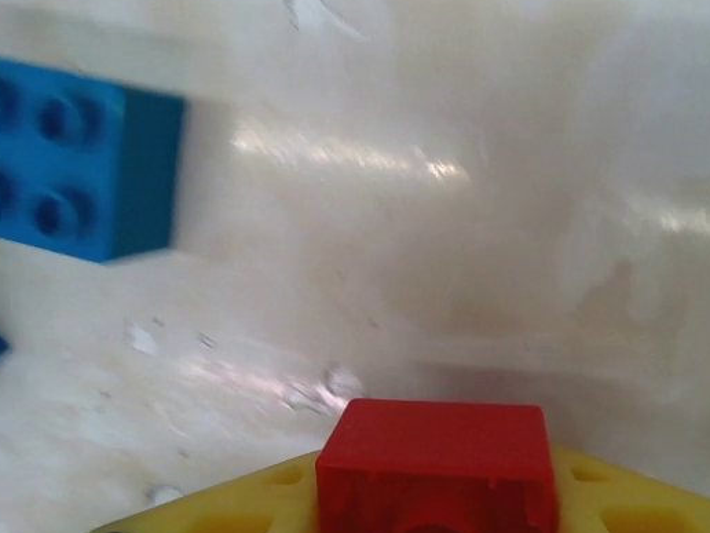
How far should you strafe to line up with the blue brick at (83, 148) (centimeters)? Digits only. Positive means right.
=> -6
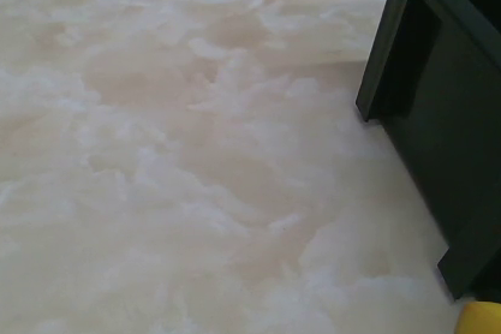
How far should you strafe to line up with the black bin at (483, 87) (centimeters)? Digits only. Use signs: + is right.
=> 8
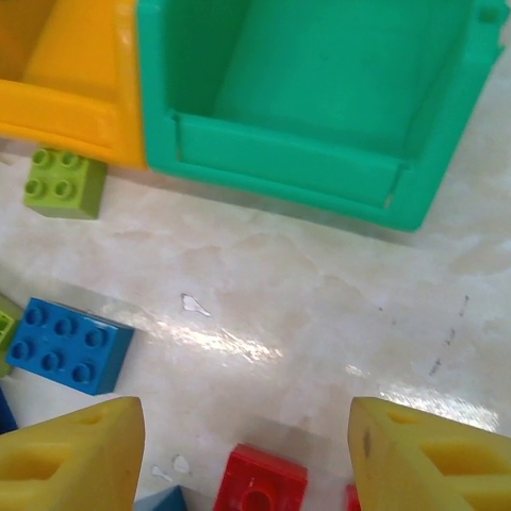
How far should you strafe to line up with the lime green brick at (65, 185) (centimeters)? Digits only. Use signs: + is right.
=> -9
